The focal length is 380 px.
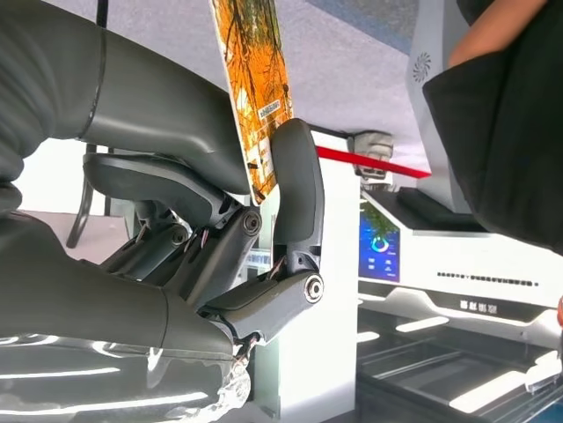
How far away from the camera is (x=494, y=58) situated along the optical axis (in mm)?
651

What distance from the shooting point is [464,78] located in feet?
2.169

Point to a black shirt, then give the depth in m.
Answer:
(554,115), 0.584 m

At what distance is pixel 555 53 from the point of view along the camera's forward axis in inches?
23.13

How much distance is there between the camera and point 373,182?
4.017 meters

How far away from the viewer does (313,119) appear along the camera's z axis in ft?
11.260

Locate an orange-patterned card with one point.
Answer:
(253, 85)

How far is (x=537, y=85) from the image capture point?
602mm

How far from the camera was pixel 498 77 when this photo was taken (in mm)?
650

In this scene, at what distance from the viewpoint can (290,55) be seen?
2240mm
